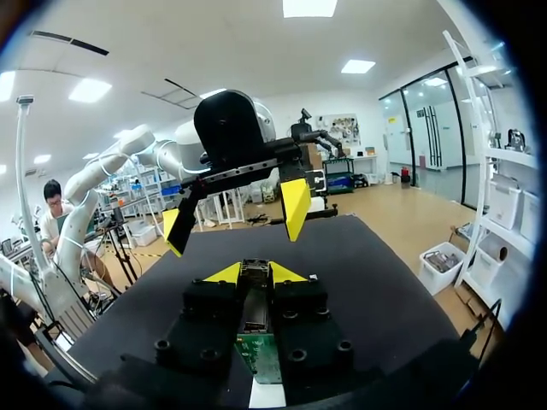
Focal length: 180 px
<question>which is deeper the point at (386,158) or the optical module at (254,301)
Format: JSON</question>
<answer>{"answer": "point at (386,158)"}</answer>
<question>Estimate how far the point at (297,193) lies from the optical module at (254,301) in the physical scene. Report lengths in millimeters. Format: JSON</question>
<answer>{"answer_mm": 75}</answer>
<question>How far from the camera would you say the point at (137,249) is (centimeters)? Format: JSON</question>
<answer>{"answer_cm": 233.7}</answer>
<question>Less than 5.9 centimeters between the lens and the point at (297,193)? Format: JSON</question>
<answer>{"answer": false}</answer>
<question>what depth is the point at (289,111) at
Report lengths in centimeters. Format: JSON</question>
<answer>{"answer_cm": 389.5}</answer>
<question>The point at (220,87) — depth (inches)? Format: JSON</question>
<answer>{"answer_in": 118.9}</answer>
